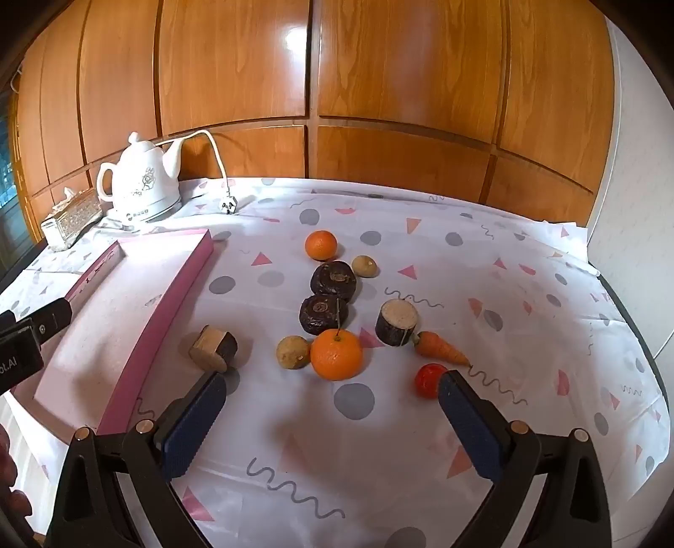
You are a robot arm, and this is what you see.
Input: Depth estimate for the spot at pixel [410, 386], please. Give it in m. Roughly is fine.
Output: I'd say 0.19 m.
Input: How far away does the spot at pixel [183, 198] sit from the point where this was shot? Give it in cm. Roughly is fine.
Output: 50 cm or so.
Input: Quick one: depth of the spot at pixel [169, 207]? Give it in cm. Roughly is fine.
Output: Approximately 44 cm.
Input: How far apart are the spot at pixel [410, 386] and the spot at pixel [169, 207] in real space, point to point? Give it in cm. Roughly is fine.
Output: About 53 cm apart.
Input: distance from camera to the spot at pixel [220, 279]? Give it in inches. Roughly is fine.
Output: Its depth is about 11 in.
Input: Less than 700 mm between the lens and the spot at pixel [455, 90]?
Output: Yes
